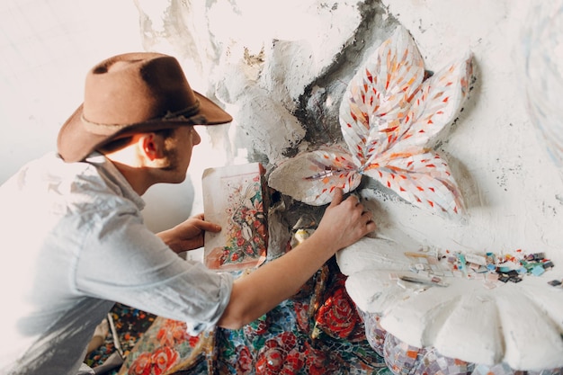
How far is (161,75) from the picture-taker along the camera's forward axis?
79 centimetres

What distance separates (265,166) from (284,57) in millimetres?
342

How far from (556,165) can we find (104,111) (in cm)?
86

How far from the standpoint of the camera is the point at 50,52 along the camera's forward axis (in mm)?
1454

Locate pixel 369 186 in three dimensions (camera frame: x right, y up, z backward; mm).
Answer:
(240, 2, -1149)

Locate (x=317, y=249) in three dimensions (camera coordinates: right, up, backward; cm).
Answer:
(8, -14, -97)

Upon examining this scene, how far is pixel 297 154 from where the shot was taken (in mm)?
1160

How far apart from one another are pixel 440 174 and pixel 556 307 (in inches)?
13.0

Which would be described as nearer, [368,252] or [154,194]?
[368,252]

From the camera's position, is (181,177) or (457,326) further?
(181,177)

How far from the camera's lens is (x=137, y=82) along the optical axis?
76 cm

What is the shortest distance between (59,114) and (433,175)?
55.8 inches

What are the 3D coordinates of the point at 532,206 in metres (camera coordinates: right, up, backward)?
(0.53, -0.04, -0.88)

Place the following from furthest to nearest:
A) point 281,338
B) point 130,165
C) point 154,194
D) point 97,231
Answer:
point 154,194, point 281,338, point 130,165, point 97,231

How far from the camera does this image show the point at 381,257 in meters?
0.98

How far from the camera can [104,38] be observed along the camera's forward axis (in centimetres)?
145

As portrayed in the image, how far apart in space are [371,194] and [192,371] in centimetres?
78

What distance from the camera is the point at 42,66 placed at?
1.49 meters

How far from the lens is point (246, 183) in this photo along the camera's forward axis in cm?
117

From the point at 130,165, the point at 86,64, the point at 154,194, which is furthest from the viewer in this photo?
the point at 154,194

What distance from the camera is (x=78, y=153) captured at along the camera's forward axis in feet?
2.69

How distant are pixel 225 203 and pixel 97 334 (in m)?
1.10
